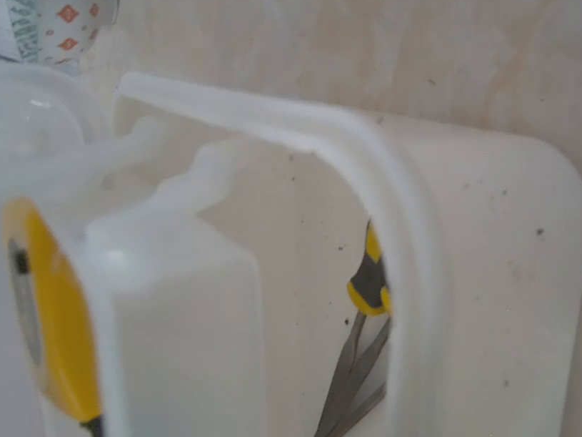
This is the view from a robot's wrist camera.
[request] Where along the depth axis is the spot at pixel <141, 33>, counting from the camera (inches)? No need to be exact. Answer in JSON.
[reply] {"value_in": 15}
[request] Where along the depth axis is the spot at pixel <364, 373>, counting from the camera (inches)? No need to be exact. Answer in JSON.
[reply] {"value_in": 8}
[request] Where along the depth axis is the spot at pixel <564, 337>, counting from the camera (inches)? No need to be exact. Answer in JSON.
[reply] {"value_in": 5}
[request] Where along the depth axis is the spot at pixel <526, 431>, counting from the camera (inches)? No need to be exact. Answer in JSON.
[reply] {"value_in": 5}
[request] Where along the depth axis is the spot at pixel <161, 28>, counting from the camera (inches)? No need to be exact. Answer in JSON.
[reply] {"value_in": 14}
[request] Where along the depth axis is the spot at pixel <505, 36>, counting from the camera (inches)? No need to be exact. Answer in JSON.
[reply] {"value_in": 5}
